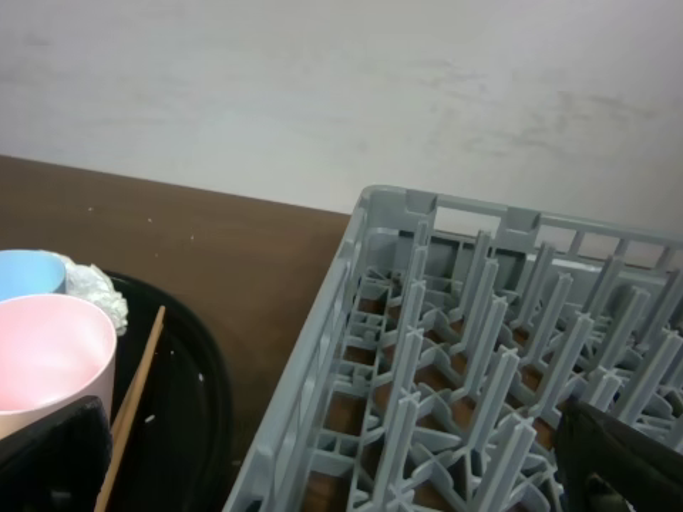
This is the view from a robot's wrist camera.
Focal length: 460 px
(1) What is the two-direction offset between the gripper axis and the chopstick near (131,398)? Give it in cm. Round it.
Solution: 13 centimetres to the left / 14 centimetres down
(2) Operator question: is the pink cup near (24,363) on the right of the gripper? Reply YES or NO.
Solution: NO
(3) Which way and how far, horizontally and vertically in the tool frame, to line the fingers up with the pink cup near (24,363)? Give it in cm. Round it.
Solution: 17 centimetres to the left / 9 centimetres down
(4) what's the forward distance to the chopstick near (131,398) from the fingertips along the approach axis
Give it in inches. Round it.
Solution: Approx. 6 inches
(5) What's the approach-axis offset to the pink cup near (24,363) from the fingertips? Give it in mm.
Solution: Approx. 136 millimetres
